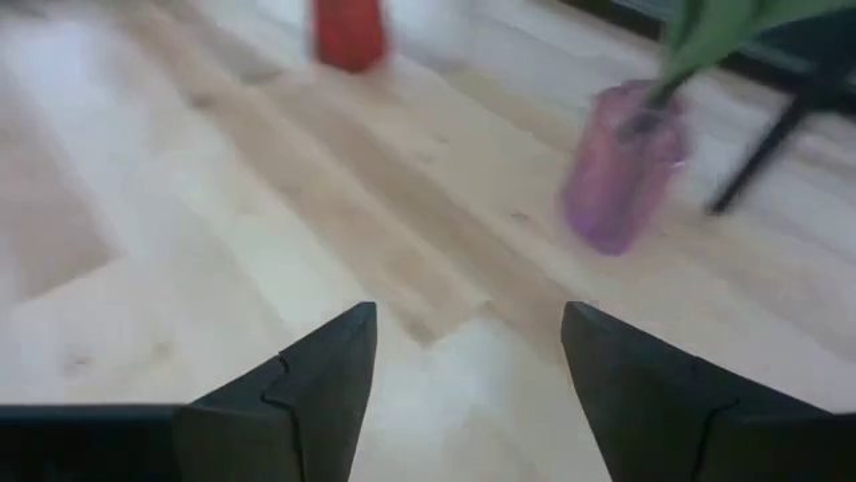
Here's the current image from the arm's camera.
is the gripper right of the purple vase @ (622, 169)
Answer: No.
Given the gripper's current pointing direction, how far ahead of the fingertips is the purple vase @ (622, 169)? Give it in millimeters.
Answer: About 112 mm.
